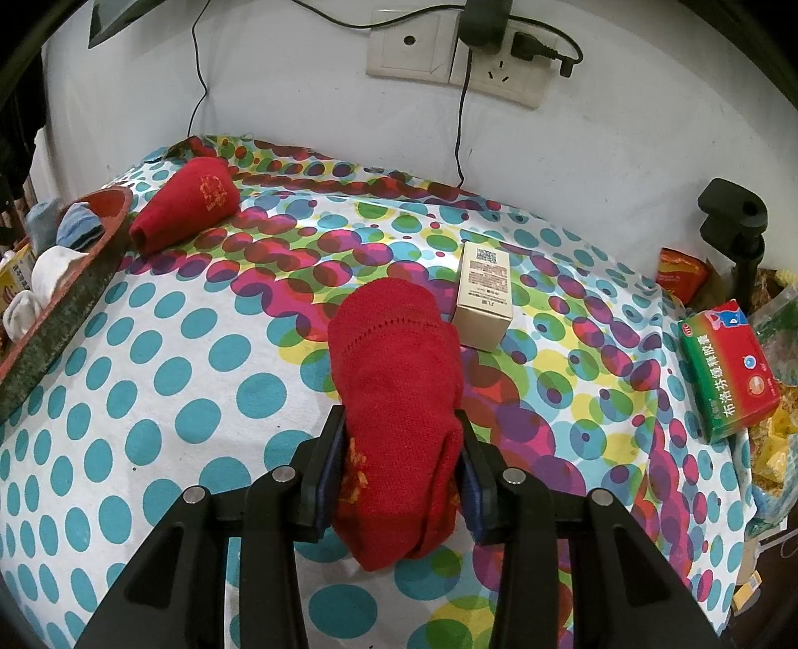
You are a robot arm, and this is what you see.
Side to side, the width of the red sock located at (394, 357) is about 3.6 cm.
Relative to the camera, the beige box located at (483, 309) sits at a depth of 14.5 cm.
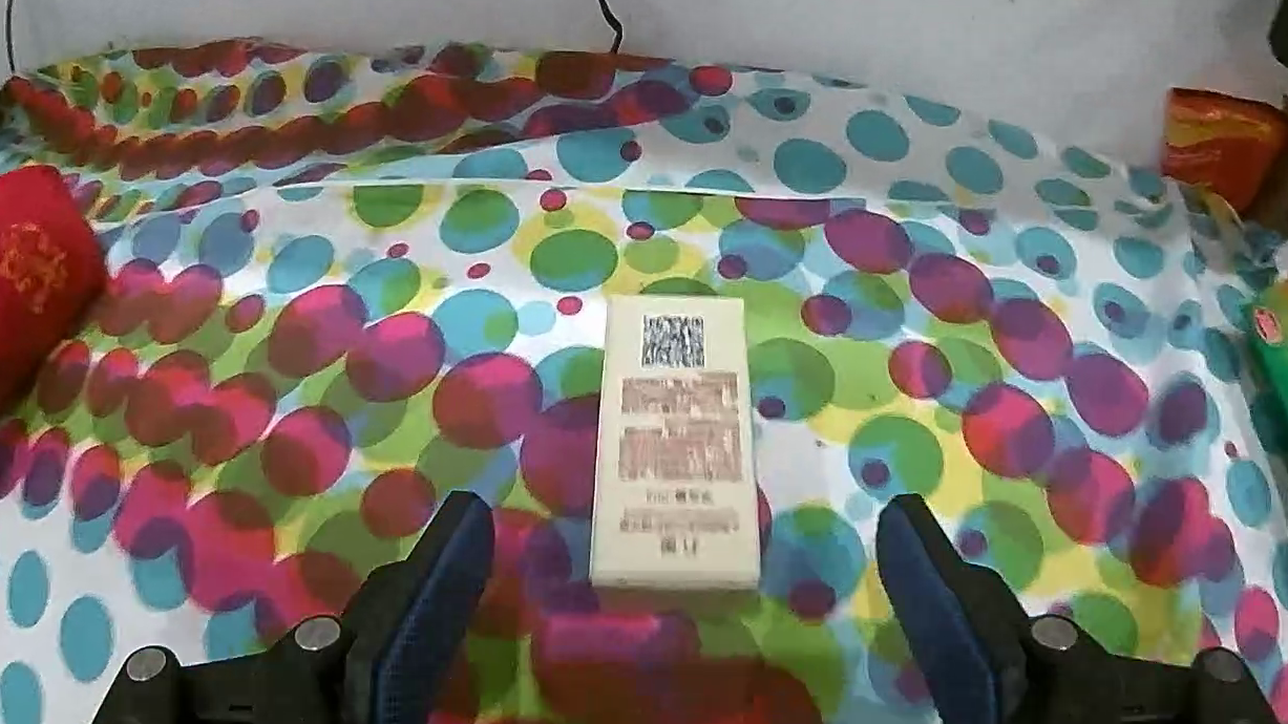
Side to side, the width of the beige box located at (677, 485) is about 2.7 cm.
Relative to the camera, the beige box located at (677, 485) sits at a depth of 10.8 cm.
